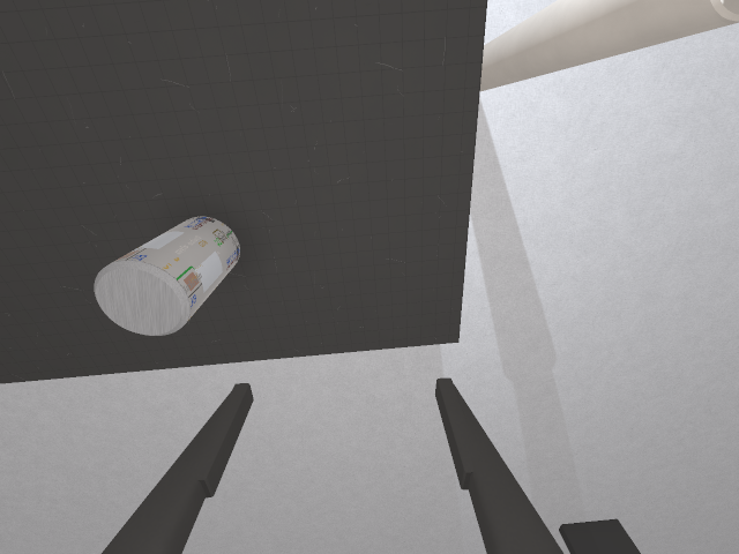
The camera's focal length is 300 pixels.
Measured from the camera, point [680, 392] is 159.2 cm away.
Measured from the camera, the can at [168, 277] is 21.3 cm away.
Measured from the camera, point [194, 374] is 136.1 cm away.
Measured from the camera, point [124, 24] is 24.0 cm away.
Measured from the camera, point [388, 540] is 217.4 cm away.
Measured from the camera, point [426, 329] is 39.6 cm away.
